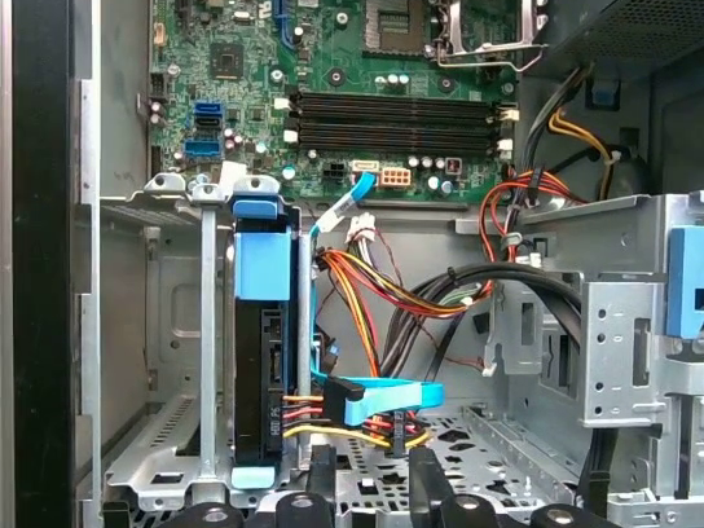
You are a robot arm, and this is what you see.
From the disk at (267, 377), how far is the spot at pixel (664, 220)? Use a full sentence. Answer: Between the disk at (267, 377) and the spot at pixel (664, 220), the distance is 179 millimetres.
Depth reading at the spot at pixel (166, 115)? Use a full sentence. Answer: The spot at pixel (166, 115) appears at a camera distance of 337 millimetres.
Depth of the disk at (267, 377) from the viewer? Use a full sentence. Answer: Measured from the camera, the disk at (267, 377) is 207 millimetres away.
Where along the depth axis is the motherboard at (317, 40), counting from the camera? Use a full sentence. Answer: Seen from the camera, the motherboard at (317, 40) lies at a depth of 351 millimetres.
